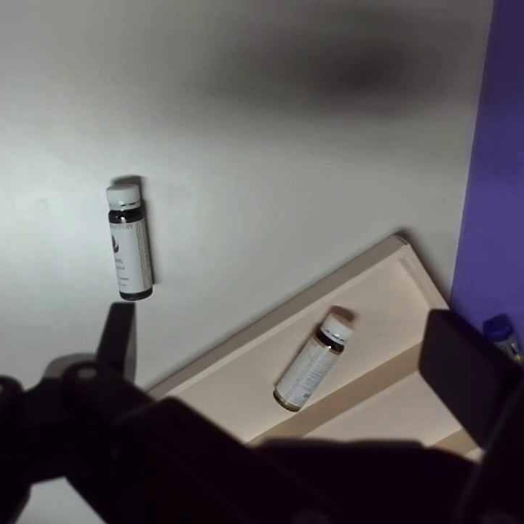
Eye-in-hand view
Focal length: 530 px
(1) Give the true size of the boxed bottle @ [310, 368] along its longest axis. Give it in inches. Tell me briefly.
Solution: Judging from the image, the boxed bottle @ [310, 368] is about 3 inches long.
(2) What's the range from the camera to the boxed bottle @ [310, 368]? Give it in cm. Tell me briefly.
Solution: The camera is separated from the boxed bottle @ [310, 368] by 39 centimeters.
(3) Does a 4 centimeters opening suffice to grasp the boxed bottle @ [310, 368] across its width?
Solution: Yes
